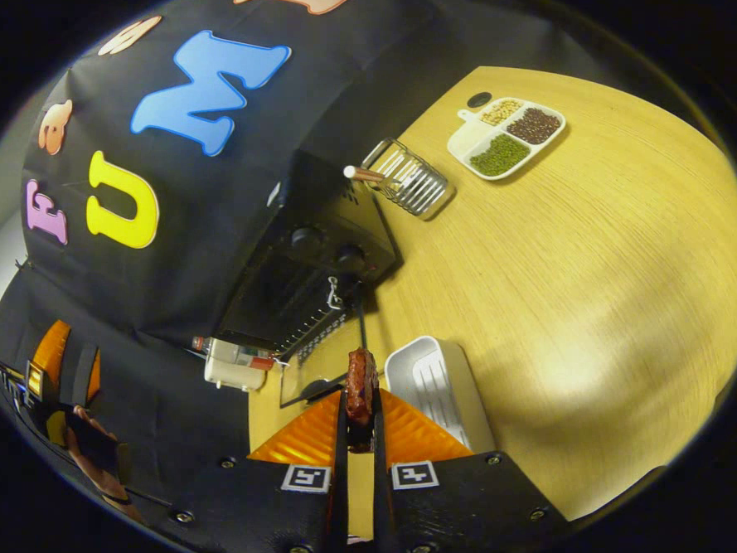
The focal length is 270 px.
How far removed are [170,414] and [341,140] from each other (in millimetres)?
1331

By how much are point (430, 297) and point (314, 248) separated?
0.519 feet

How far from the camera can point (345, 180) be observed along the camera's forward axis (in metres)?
0.461

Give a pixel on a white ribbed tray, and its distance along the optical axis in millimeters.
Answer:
(440,392), 237 millimeters

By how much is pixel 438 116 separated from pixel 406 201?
0.271 m

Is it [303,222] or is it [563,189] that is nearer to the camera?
[563,189]

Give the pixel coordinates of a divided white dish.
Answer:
[506,135]

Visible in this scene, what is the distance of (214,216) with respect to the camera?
0.602 meters

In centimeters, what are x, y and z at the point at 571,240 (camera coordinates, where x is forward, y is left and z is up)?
(19.4, -19.2, 3.9)

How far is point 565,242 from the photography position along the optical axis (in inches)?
7.85

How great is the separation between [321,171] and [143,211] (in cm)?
54.9

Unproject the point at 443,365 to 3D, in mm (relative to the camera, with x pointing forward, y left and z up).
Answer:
(211, -66, -86)

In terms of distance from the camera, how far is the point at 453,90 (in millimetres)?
412

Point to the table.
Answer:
[610,293]

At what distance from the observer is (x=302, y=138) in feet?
1.647

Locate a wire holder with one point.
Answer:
(407, 181)

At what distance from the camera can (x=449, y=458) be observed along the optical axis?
0.070 metres

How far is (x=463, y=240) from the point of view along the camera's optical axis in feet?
1.010

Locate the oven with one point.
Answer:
(312, 268)

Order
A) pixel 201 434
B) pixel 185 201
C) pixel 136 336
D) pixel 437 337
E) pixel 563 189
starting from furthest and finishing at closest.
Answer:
1. pixel 201 434
2. pixel 136 336
3. pixel 185 201
4. pixel 437 337
5. pixel 563 189

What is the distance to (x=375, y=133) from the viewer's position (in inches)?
20.07

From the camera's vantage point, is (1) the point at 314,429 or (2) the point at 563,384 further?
(2) the point at 563,384
